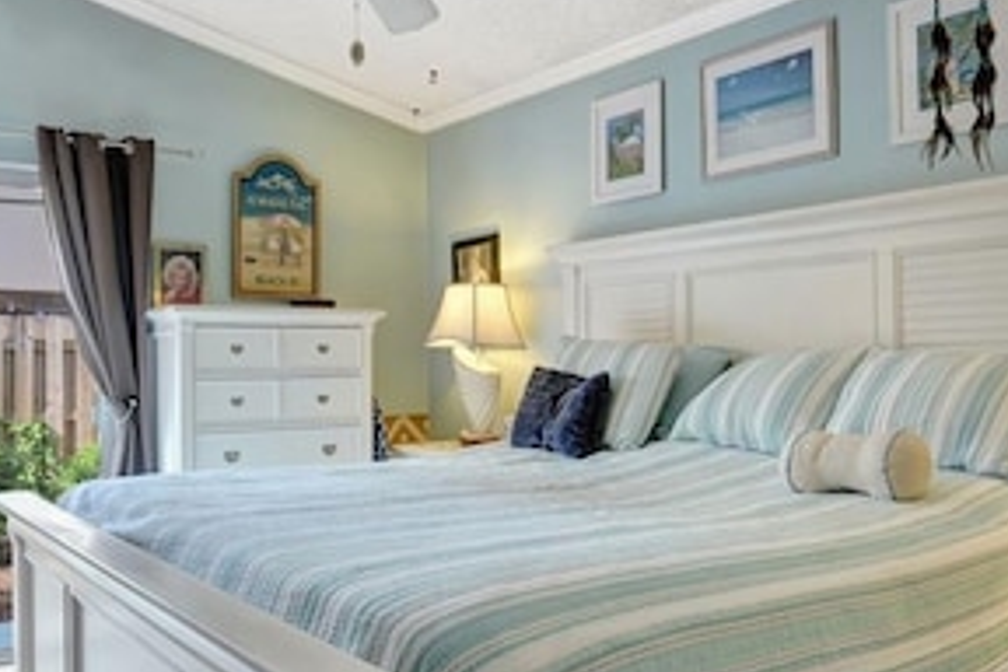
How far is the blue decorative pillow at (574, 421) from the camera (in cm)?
324.6
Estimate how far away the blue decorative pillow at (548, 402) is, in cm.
342.3
